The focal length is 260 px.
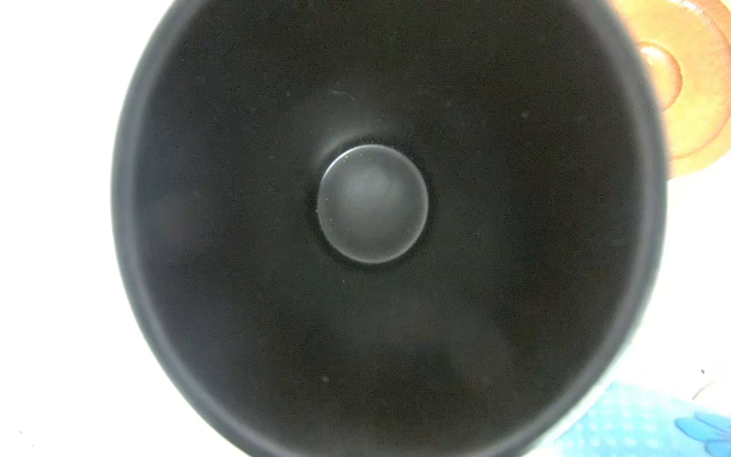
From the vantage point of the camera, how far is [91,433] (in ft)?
0.500

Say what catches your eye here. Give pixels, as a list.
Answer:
- brown disc (688,87)
- black mug (371,203)

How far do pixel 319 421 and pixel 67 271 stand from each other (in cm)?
19.6

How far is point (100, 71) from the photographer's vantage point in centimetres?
16.3

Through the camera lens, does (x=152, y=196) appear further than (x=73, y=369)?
No

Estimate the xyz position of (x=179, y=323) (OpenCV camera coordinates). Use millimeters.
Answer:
(-41, 21, 58)

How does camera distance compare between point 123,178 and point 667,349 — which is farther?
point 667,349

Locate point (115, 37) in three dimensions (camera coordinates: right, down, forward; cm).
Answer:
(-15.8, -11.1, 16.4)

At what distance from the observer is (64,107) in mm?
163

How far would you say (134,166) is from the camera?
0.053m

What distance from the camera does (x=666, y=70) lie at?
0.461 feet

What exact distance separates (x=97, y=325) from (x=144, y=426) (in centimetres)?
6.3

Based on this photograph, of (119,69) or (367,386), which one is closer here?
(367,386)

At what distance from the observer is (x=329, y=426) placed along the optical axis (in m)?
0.061

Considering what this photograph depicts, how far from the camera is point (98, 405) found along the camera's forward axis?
0.153m

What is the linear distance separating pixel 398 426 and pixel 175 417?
0.527ft

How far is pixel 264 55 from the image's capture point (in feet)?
0.210

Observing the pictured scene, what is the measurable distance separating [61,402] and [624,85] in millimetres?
285
